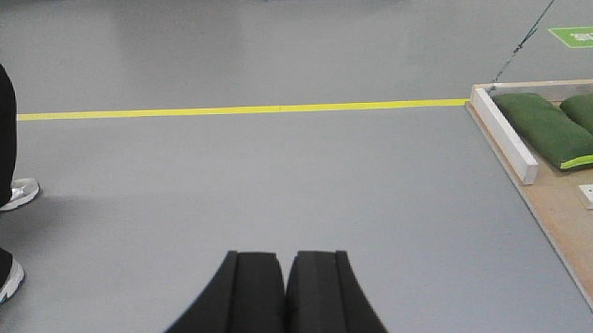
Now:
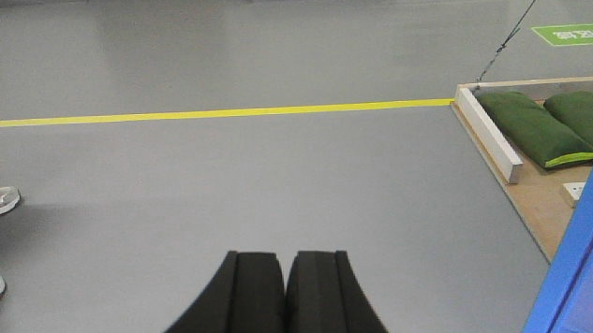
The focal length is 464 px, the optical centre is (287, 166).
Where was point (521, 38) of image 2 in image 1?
[538, 39]
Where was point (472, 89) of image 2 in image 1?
[488, 89]
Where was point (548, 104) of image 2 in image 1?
[564, 105]
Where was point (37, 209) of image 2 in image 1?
[56, 201]
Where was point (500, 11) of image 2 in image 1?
[517, 12]
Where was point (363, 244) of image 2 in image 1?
[375, 242]
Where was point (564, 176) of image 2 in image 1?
[580, 178]
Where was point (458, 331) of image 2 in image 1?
[470, 330]
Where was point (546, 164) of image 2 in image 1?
[562, 165]
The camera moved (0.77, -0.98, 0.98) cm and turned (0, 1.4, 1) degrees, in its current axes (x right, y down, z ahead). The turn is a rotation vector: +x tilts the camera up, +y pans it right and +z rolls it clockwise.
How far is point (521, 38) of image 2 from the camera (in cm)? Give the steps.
In image 1: (538, 39)
Lens distortion: small
With the camera's turn undone = (538, 39) rotated by (0, -1.4, -1) degrees = (521, 36)
Parallax in y = 36 − 38 = -2 px, too small to triangulate
Estimated depth ≈ 239.7 cm
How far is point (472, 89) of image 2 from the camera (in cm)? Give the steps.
In image 1: (488, 89)
Lens distortion: small
With the camera's turn undone = (488, 89) rotated by (0, -1.4, -1) degrees = (473, 86)
Parallax in y = 86 − 89 = -3 px, too small to triangulate
Estimated depth ≈ 181.3 cm
